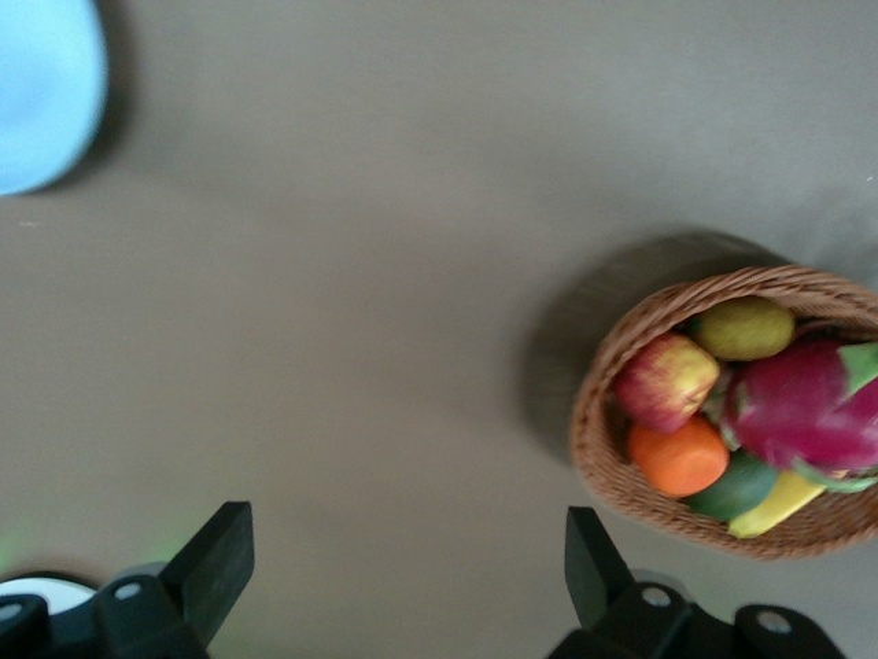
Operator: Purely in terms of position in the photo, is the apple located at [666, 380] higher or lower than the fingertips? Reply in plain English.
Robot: The apple located at [666, 380] is higher in the photo.
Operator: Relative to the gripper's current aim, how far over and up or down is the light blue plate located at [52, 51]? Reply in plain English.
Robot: Move 22.0 cm to the left and 21.5 cm up.
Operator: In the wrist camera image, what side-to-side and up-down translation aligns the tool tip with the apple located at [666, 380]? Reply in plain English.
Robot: Correction is 16.2 cm to the right and 1.4 cm up.
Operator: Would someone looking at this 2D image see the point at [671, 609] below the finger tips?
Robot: Yes.
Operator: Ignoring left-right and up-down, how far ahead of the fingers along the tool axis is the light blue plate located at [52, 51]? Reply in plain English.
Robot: 16.6 cm in the pointing direction.
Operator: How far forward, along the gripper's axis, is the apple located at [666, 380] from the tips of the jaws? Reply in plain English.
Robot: About 20.0 cm along the axis.
